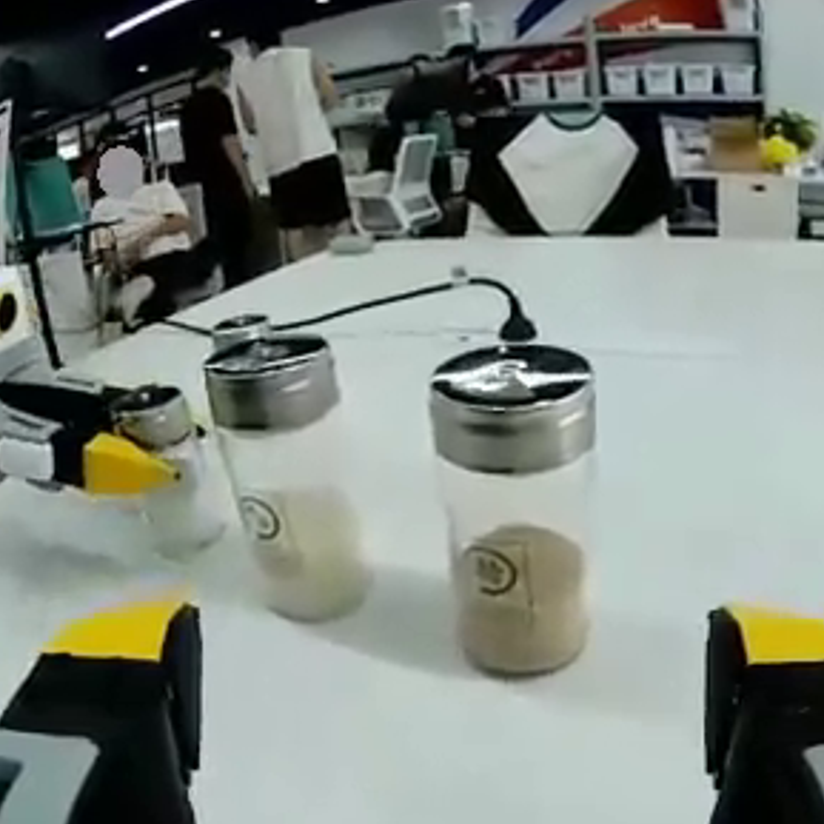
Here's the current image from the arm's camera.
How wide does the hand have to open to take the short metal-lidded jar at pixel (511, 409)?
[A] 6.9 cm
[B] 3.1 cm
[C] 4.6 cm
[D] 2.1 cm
C
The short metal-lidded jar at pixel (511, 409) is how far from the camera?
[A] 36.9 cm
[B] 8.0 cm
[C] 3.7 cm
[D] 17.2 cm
D
